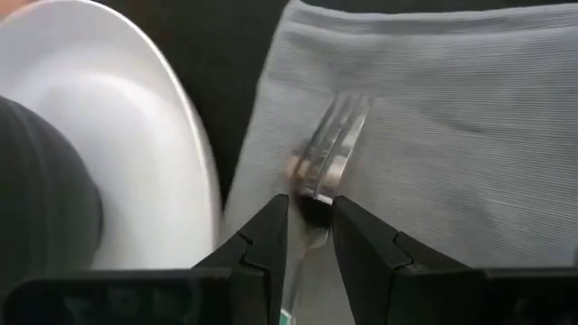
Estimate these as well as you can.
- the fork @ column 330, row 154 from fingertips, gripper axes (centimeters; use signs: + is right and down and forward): [0.6, -1.7, 1.5]
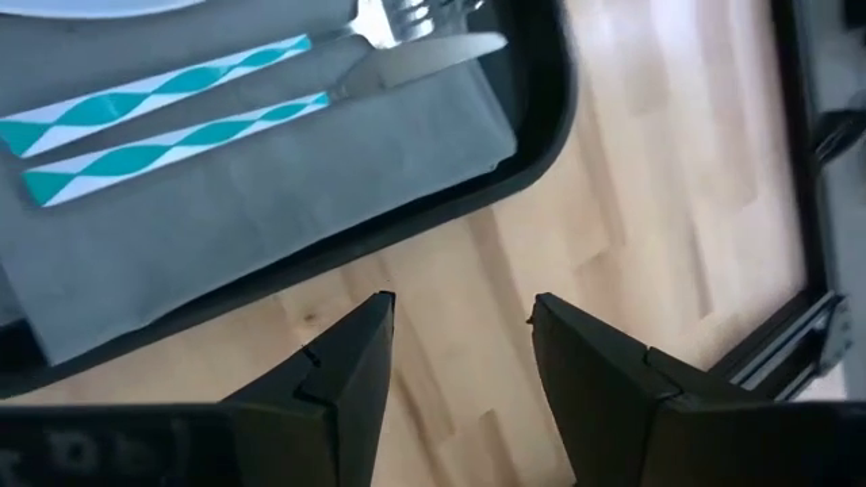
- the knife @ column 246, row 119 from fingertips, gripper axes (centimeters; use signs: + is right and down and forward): [-9.3, -3.9, 10.6]
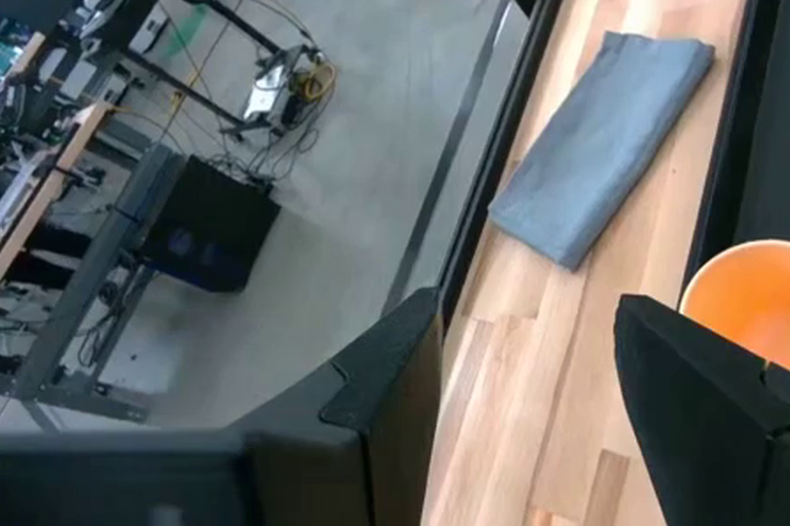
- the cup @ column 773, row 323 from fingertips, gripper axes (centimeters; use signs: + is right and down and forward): [17.4, 13.1, 21.4]
